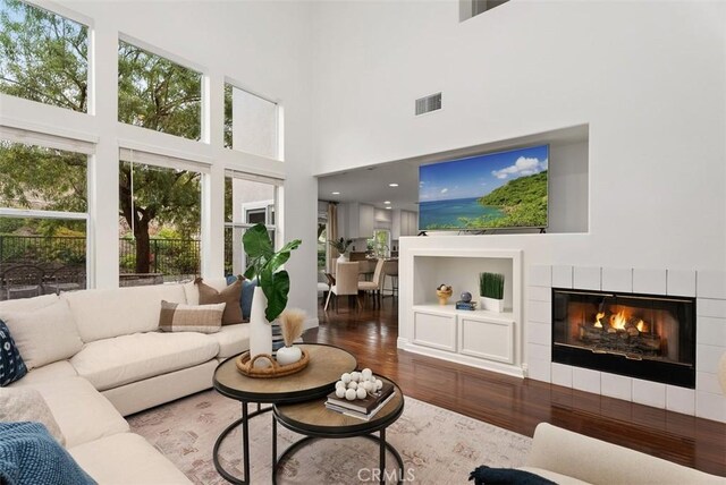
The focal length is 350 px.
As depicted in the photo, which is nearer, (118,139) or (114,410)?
(114,410)

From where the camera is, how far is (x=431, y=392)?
301cm

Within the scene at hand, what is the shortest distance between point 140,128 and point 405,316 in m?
3.56

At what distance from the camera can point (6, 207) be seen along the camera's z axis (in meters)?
2.92

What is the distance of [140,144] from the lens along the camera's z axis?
11.8 feet

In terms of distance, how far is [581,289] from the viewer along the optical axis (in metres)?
3.10

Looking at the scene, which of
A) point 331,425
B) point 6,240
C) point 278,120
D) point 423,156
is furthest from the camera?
point 278,120

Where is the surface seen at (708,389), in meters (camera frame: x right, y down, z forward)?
(2.51, 1.07, 2.55)

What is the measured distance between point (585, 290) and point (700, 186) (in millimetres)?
1112

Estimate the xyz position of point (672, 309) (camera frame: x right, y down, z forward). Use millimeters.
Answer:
(2414, 527, 2740)

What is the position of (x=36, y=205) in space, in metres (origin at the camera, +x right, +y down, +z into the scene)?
(-2.86, -0.32, 3.08)

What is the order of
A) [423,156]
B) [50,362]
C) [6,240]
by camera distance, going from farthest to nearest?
[423,156]
[6,240]
[50,362]

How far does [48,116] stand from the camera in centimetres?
302

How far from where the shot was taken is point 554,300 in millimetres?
3252

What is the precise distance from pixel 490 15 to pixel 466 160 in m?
1.47

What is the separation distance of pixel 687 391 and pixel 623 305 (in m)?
0.71

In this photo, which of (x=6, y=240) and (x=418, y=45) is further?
(x=418, y=45)

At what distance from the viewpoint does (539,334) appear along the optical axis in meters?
3.29

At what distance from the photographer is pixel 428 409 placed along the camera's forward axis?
2668mm

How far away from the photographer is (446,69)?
3.98 m

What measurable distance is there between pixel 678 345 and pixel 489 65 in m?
3.02

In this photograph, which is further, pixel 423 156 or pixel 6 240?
pixel 423 156

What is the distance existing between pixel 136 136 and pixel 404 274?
328 cm
